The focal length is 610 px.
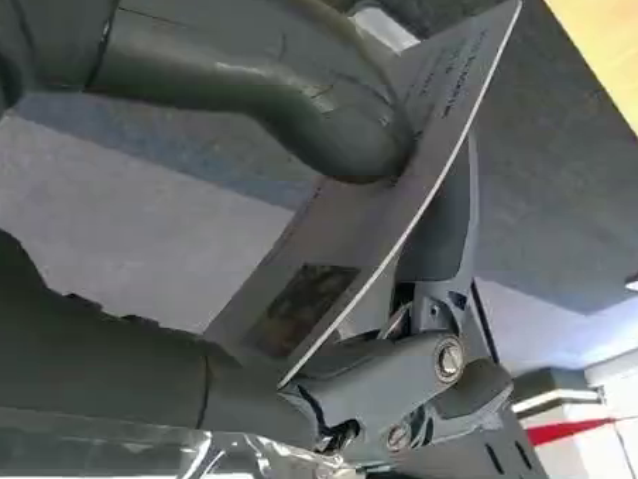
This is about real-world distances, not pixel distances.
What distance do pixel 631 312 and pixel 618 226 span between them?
5.547 feet

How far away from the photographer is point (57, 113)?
140.1cm

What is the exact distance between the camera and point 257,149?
1639mm

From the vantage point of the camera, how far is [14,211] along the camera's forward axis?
1.688 m

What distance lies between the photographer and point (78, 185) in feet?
5.377

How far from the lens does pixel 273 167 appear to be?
1720mm

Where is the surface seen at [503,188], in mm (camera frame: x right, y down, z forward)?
(643, -177, 2064)

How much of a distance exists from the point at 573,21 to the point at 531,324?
3.586 metres

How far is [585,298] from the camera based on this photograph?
3.416m

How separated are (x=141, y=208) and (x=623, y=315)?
3.397 m

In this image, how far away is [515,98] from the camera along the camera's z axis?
161.7 centimetres

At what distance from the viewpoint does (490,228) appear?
2.324 meters

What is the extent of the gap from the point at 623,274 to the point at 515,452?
2.549 m

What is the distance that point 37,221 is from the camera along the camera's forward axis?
5.741 feet

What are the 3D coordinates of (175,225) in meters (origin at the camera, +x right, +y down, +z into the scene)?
(-0.423, -0.044, 1.901)

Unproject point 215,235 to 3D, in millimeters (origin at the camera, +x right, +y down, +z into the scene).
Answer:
(-320, -15, 1989)

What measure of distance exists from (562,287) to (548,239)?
2.484 feet
